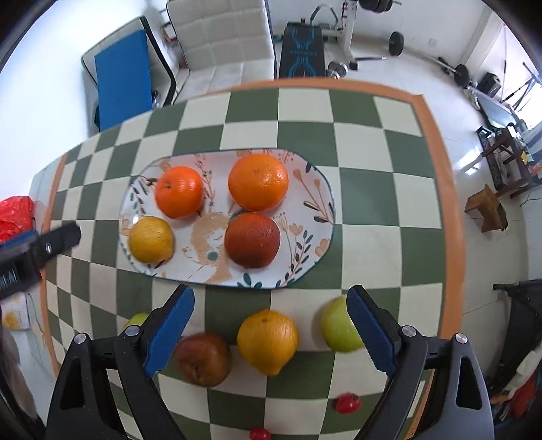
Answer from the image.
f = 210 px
Of the two, the green apple at column 338, row 326 and the oval plate at column 315, row 200, the farther is the oval plate.
In the real scene, the oval plate at column 315, row 200 and the yellow citrus at column 150, row 239 are separated by 7.2 inches, point to point.
The depth of the dark red orange at column 253, row 239 is 7.3 inches.
The camera is separated from the yellow citrus at column 150, row 239 by 7.6 inches.
In the depth comparison of the checkered desk at column 369, row 190 and the brown apple at column 202, row 359, the closer one is the brown apple.
